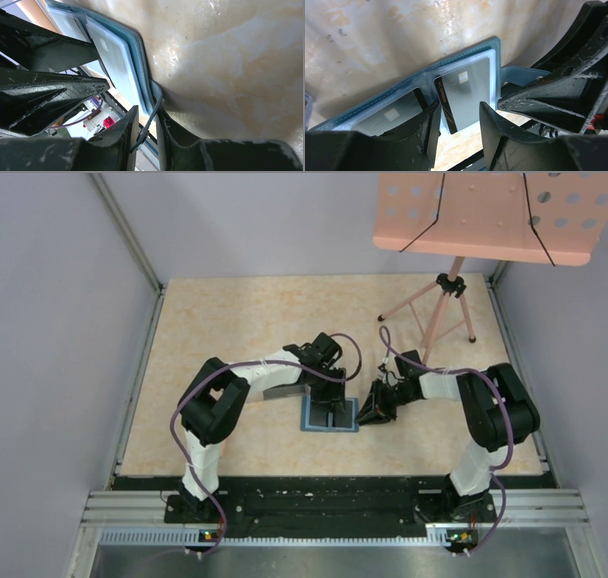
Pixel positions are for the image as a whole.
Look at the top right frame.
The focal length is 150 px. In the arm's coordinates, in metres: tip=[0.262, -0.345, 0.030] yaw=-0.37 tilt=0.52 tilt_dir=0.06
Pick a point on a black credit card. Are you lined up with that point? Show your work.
Black credit card: pixel (465, 89)
Spot straight below the gripper: (456, 101)
Gap right in the image ≈ 0.011 m
Gap up in the image ≈ 0.012 m
Image right, in the arm's axes = (cos(yaw), sin(yaw)) = (cos(-0.37), sin(-0.37)) = (0.932, -0.362)
Image up, in the arm's axes = (-sin(yaw), cos(yaw)) = (0.362, 0.932)
Move = gap right · image right + gap up · image up = 0.011 · (0.932, -0.362) + 0.012 · (0.362, 0.932) = (0.015, 0.007) m
Goal = tip + move = (0.262, -0.345) + (0.015, 0.007) = (0.277, -0.338) m
Length of the move = √(0.015² + 0.007²) = 0.017 m
Lined up (within 0.02 m)? 0.017 < 0.02, so yes
